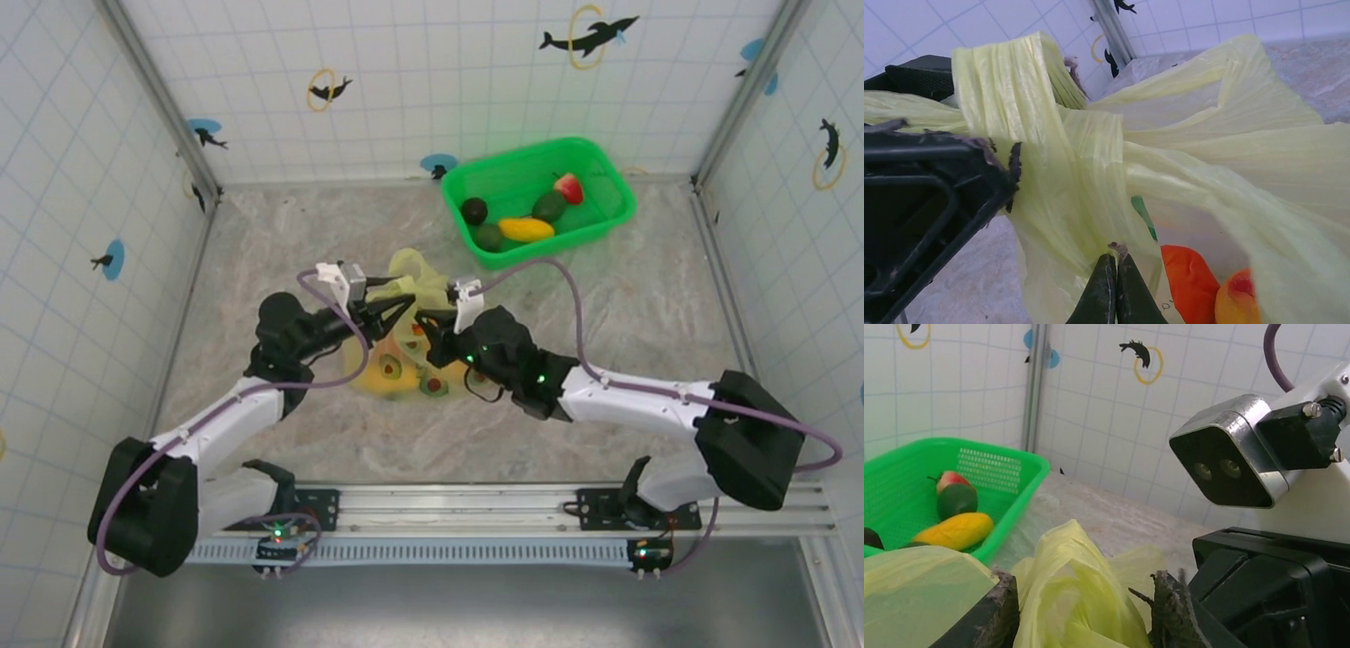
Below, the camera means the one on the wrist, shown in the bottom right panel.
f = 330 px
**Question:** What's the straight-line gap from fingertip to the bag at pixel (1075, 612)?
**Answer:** approx. 1.0 cm

